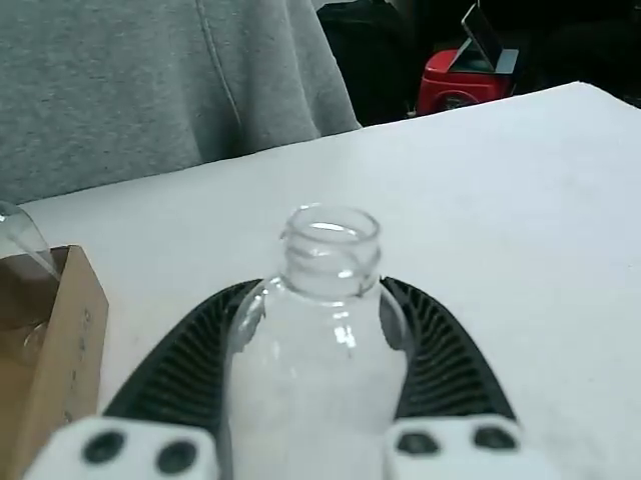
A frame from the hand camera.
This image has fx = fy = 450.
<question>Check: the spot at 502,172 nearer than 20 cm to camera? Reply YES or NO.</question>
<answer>NO</answer>
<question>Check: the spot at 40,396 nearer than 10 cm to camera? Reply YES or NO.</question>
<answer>NO</answer>
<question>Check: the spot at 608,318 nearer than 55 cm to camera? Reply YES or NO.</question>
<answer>YES</answer>
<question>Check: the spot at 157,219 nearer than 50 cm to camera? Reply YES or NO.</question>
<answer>YES</answer>
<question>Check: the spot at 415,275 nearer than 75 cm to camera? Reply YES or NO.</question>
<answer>YES</answer>
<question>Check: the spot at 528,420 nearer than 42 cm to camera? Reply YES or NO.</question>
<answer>YES</answer>
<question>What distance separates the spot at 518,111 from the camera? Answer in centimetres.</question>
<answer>I'd say 51.4 cm.</answer>
